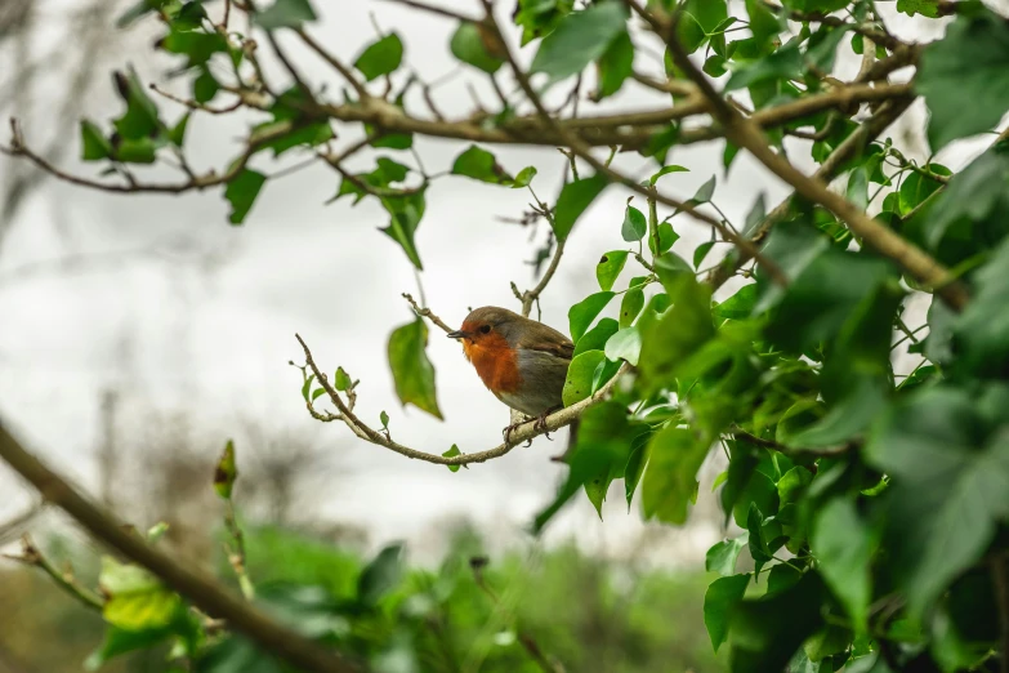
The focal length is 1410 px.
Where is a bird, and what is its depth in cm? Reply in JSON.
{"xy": [517, 360], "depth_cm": 94.9}
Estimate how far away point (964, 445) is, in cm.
37.2
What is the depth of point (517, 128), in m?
0.408
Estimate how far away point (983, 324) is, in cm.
37.8
